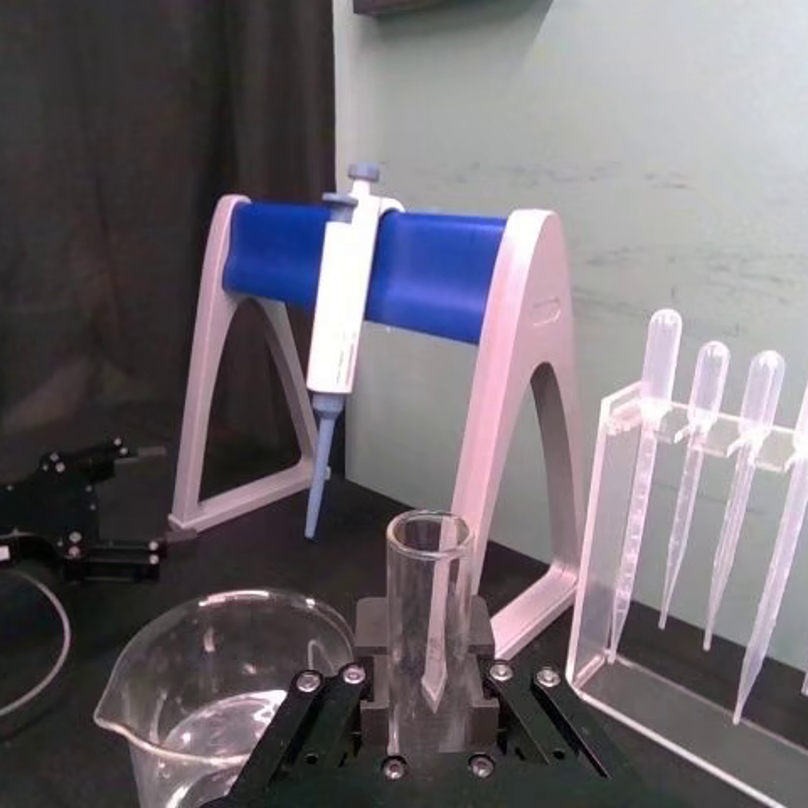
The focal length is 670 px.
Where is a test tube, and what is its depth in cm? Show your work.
Position in the image: (430, 542)
Opposite edges: (389, 634), (468, 634)
Span in pixels = 468 - 389 = 79 px
Real span ~ 1.6 cm
Depth = focal length * real span / span in pixels = 670 * 1.6 / 79 = 13.6 cm
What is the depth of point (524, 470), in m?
0.884
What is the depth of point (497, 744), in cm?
13.5
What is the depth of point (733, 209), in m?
0.622
